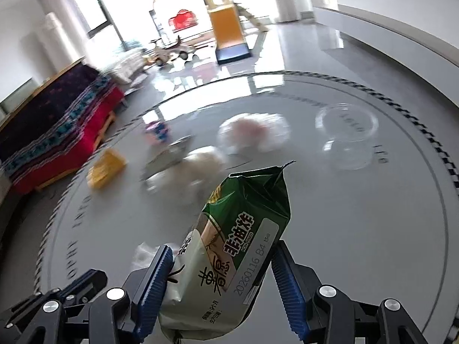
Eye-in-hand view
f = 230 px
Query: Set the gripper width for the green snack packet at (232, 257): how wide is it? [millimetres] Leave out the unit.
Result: 40
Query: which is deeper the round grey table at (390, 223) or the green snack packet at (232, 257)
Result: round grey table
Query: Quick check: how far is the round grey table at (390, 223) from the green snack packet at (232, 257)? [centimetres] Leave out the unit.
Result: 21.5
